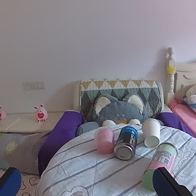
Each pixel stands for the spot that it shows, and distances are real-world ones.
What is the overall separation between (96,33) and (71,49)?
26.5 cm

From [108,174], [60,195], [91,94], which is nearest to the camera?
[60,195]

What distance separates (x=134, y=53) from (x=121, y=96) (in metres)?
0.431

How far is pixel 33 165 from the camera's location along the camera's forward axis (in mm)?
928

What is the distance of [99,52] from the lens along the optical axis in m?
1.382

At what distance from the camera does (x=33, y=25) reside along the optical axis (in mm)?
1350

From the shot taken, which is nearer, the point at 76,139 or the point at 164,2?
the point at 76,139

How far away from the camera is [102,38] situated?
1.348 metres

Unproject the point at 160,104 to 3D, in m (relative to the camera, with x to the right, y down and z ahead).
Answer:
(0.513, 0.039, 1.227)

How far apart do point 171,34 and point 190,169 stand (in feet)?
4.193

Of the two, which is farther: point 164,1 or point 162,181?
point 164,1

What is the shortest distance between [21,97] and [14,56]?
44.7 cm

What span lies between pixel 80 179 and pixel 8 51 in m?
1.561

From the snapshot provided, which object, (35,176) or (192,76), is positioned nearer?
(35,176)

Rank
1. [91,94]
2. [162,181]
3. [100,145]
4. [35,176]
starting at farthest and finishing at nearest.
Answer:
[91,94], [35,176], [100,145], [162,181]

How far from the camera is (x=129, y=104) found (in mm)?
1149

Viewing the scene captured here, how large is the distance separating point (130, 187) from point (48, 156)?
21.22 inches

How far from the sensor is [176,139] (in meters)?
0.530

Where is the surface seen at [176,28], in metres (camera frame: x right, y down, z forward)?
(0.732, -0.676, 1.253)

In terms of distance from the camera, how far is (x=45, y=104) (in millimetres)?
1540

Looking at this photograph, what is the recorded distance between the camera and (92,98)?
1.272 metres

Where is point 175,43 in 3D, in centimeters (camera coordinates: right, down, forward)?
(71.8, -52.8, 129.4)

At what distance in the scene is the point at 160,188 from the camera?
89mm
